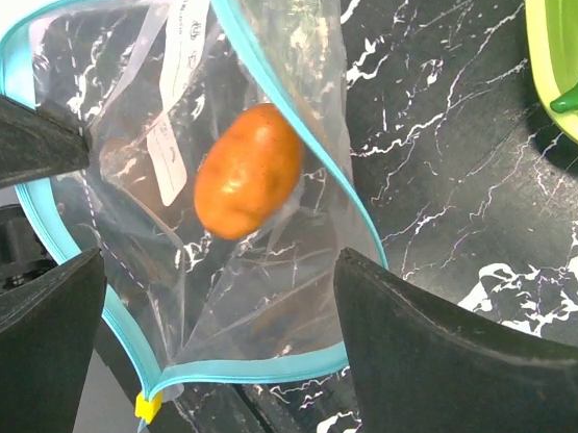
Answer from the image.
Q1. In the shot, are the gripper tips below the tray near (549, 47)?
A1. Yes.

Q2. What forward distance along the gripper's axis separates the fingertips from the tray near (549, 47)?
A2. Around 12.8 cm to go.

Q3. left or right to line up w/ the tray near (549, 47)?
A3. That's right.

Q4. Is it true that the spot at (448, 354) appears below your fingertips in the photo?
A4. Yes.

